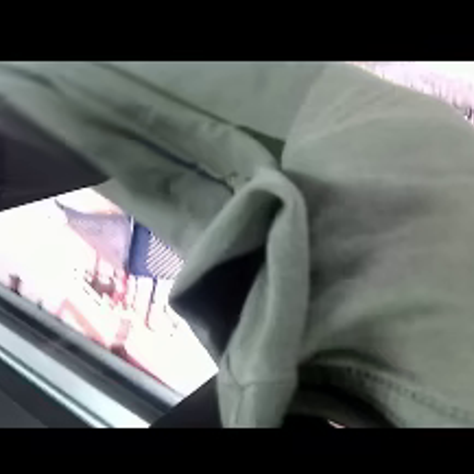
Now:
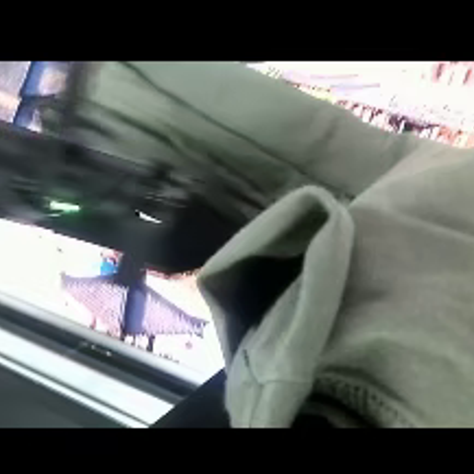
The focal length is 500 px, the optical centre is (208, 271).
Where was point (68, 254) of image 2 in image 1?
[63, 256]
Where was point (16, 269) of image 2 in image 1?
[15, 265]
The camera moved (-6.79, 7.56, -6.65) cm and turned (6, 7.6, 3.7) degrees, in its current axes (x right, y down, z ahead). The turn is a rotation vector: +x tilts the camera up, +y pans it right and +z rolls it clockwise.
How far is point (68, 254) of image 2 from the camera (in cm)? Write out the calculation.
In image 1: (63, 256)
Lens distortion: small
With the camera's turn undone = (63, 256) rotated by (-6, -7.6, -3.7) degrees = (-12, 321)
Parallax in x = -12 - 68 = -80 px
Pixels from centre = -12 - 208 = -220 px
Depth = (focal length * move right - pixels from centre * move ahead) / parallax = (500 * (-6.79) - (-220) * (-6.65)) / (-80) = (-3395 - 1463) / (-80) = -4858 / (-80) = 60.7 cm
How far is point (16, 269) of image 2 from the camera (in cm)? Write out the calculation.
In image 1: (15, 265)
Lens distortion: small
With the camera's turn undone = (15, 265) rotated by (-6, -7.6, -3.7) degrees = (-65, 334)
Parallax in x = -65 - 16 = -81 px
Pixels from centre = -65 - 208 = -273 px
Depth = (focal length * move right - pixels from centre * move ahead) / parallax = (500 * (-6.79) - (-273) * (-6.65)) / (-81) = (-3395 - 1815.45) / (-81) = -5210.45 / (-81) = 64.3 cm
